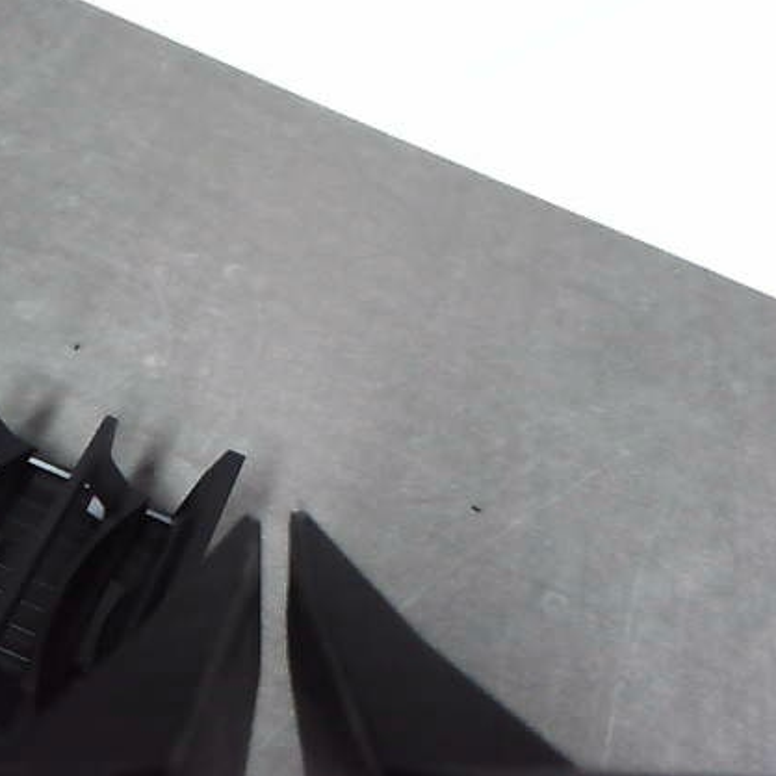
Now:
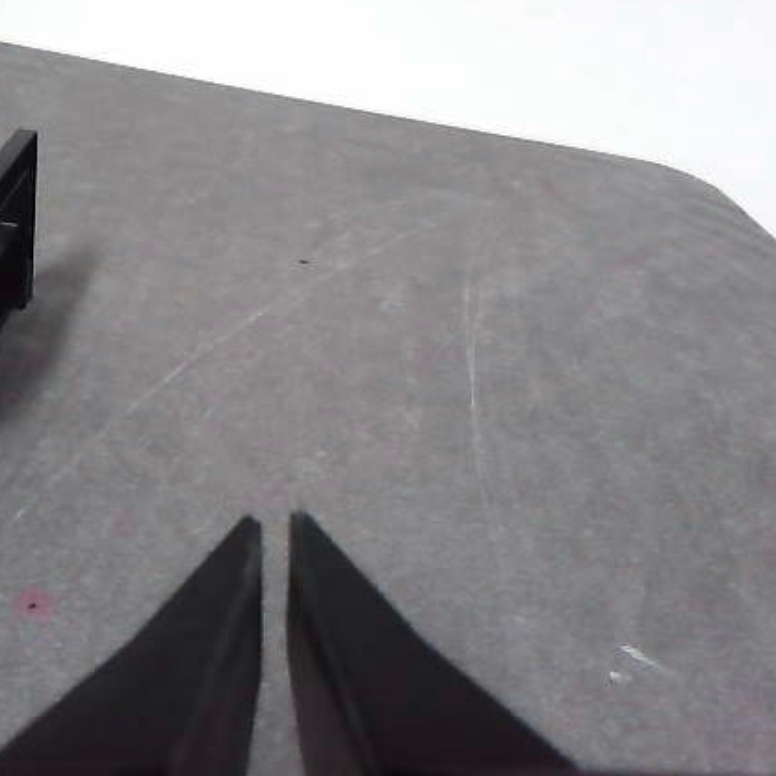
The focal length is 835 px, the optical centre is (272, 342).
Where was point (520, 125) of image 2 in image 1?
[769, 287]
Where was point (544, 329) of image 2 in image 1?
[704, 662]
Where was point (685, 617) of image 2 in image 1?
out of view
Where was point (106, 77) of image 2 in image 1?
[331, 142]
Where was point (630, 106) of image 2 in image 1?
out of view
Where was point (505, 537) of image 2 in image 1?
out of view
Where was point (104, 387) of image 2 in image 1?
hidden
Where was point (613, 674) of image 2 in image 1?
out of view
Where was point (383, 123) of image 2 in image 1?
[614, 251]
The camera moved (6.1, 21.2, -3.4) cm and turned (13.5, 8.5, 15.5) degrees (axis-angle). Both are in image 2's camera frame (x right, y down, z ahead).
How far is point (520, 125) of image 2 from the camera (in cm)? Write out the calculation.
In image 1: (769, 287)
Lens distortion: small
With the camera's turn undone = (769, 287) rotated by (-13.5, -8.5, -15.5) degrees = (609, 374)
Shift in y = 374 - 125 = 249 px
Pixels from centre = 374 - 342 = 32 px
Depth = (focal length × move down - pixels from centre × move ahead) / shift = (835 × 21.2 - 32 × (-3.4)) / 249 = (17702 - (-108.8)) / 249 = 17810.8 / 249 = 71.5 cm
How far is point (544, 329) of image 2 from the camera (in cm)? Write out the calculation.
In image 1: (704, 662)
Lens distortion: small
With the camera's turn undone = (704, 662) rotated by (-13.5, -8.5, -15.5) degrees = (691, 755)
Shift in y = 755 - 329 = 426 px
Pixels from centre = 755 - 342 = 413 px
Depth = (focal length × move down - pixels from centre × move ahead) / shift = (835 × 21.2 - 413 × (-3.4)) / 426 = (17702 - (-1404.2)) / 426 = 19106.2 / 426 = 44.9 cm
